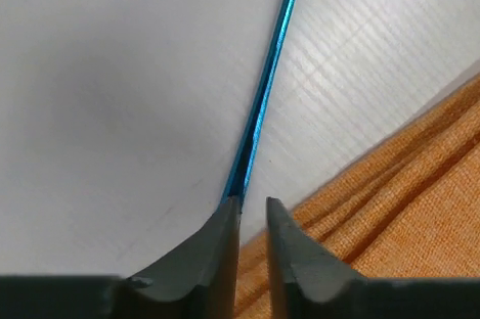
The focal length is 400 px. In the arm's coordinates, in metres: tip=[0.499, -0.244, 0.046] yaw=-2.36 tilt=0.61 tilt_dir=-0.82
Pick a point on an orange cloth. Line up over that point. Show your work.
Orange cloth: pixel (470, 194)
Spot straight below the gripper: (250, 182)
Offset right in the picture ≈ 0.090 m
Offset up in the picture ≈ 0.000 m
Picture right, in the arm's axes = (cos(yaw), sin(yaw)) = (cos(-2.36), sin(-2.36)) = (-0.710, -0.704)
Picture up, in the arm's axes = (-sin(yaw), cos(yaw)) = (0.704, -0.710)
Move = offset right × picture right + offset up × picture up = 0.090 × (-0.710, -0.704) + 0.000 × (0.704, -0.710) = (-0.064, -0.063) m
Target = tip + move = (0.499, -0.244) + (-0.064, -0.063) = (0.435, -0.307) m
Distance to move = √((-0.064)² + (-0.063)²) = 0.090 m
Lined up before moving (within 0.02 m)? 0.090 ≥ 0.02, so no
